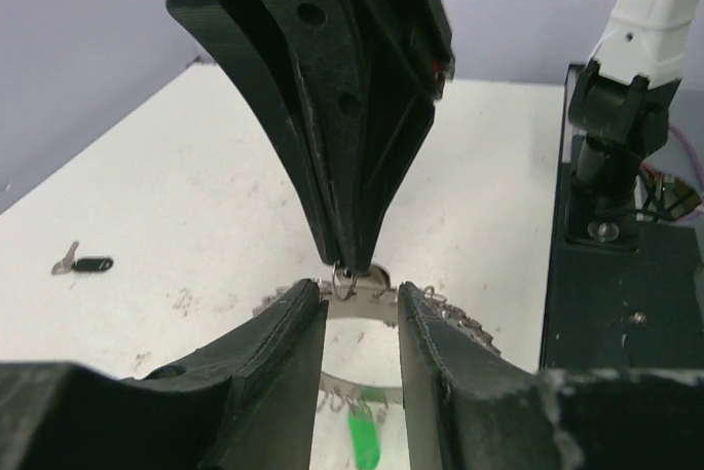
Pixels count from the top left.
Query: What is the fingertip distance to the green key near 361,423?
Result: 23.8 centimeters, roughly.
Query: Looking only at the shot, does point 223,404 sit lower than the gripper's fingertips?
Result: Yes.
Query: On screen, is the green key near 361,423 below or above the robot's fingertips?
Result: The green key near 361,423 appears below the robot's fingertips in the 2D image.
